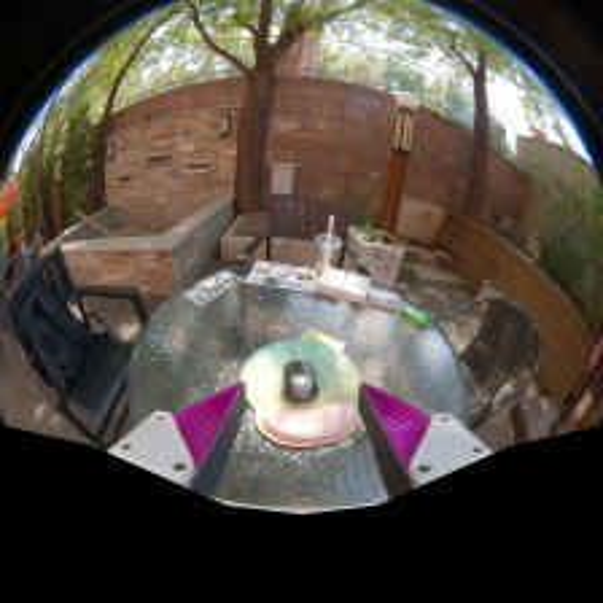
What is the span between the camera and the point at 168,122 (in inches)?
88.99

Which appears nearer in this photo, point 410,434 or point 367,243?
point 410,434

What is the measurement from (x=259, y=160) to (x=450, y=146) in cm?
311.8

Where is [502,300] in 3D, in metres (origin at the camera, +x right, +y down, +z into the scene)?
(0.959, -0.003, 0.813)

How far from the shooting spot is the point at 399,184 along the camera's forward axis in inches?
79.61

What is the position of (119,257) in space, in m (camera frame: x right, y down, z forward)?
(-1.578, -0.378, 1.552)

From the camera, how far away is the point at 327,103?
2447mm

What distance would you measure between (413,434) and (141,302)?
3.105 ft

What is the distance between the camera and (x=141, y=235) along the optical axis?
2823 millimetres

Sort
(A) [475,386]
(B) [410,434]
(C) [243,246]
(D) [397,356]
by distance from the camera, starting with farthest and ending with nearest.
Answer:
(C) [243,246] → (A) [475,386] → (D) [397,356] → (B) [410,434]

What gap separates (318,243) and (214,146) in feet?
9.838

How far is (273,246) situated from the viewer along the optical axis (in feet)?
7.791

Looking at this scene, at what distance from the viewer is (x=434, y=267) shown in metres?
3.040

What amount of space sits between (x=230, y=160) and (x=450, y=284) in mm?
3433

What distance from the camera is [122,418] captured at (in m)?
0.597

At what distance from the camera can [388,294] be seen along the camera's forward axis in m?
0.703

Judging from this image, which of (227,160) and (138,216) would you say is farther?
(138,216)

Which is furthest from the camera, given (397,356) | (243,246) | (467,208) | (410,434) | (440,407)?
(467,208)

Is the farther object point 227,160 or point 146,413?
point 227,160

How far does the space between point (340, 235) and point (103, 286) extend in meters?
1.298

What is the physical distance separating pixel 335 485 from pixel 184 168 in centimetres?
378.6

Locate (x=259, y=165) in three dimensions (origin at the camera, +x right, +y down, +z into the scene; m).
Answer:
(-0.606, -1.946, 2.957)

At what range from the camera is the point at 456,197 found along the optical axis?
10.187ft
